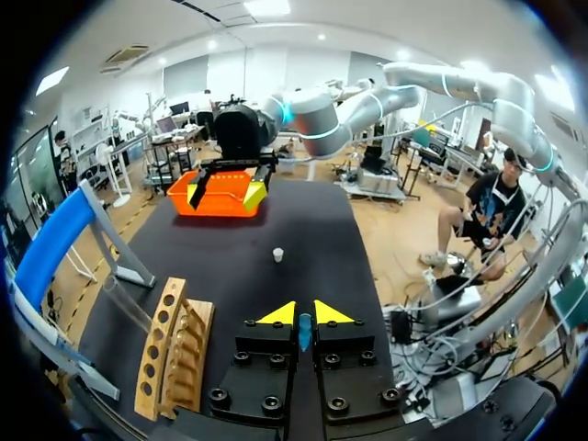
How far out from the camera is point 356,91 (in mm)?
1263

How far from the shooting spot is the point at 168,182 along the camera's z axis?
2.022m

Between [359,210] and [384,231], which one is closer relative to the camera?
[384,231]

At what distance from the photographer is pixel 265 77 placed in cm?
373.6

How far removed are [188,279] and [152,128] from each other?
2.823 m

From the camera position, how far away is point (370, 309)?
35.0 cm

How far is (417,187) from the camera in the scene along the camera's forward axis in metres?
2.679

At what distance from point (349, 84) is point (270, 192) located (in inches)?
196.44

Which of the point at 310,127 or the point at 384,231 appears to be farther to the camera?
the point at 384,231

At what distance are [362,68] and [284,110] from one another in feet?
17.202

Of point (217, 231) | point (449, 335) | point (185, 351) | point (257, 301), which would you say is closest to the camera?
point (185, 351)

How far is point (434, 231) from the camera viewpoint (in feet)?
6.070

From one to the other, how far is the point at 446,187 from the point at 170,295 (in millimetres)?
4116

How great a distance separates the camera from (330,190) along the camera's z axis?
0.705 meters

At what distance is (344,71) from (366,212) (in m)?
4.193

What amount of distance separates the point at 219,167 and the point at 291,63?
5.152 m

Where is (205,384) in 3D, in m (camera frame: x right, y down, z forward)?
(-0.159, 0.250, 0.210)

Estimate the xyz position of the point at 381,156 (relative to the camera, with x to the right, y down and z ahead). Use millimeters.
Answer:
(993, -936, 2229)

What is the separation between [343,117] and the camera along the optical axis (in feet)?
1.358

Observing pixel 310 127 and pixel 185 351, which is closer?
pixel 185 351

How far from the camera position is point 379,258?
149.6 centimetres

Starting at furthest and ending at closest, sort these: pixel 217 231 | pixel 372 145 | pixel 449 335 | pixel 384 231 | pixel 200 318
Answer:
pixel 372 145
pixel 384 231
pixel 449 335
pixel 217 231
pixel 200 318

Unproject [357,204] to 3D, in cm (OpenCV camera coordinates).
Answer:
(59.4, -28.1, 208.5)
